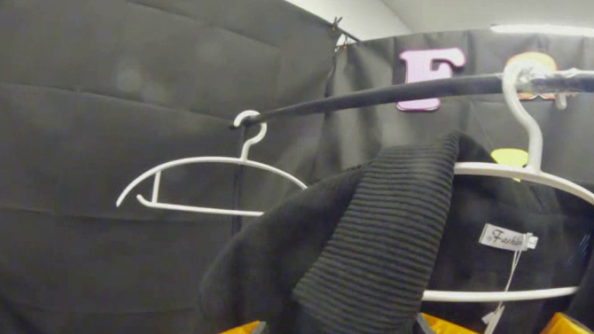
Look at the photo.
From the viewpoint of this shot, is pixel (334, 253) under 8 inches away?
Yes
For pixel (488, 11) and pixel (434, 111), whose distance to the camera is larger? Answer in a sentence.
Pixel (488, 11) is the farther one.
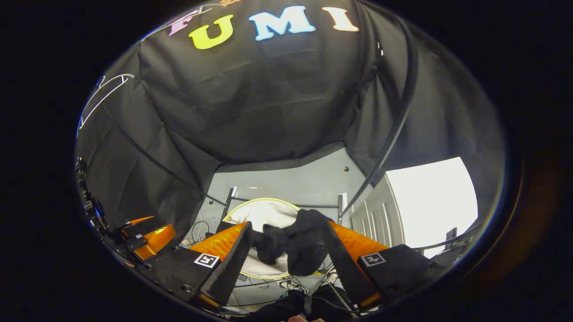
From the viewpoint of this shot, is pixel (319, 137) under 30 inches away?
No
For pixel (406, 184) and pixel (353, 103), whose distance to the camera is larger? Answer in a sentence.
Pixel (353, 103) is the farther one.
